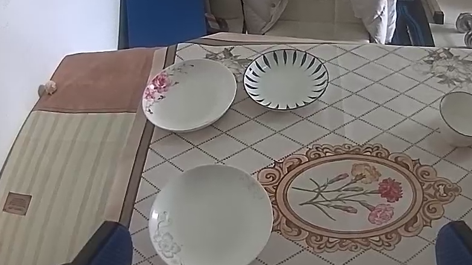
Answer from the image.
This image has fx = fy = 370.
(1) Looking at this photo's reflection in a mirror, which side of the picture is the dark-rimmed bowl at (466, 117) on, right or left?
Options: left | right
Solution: left
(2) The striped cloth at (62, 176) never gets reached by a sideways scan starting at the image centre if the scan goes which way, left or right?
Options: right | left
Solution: right
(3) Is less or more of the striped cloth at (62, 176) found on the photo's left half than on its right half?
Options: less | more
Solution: more
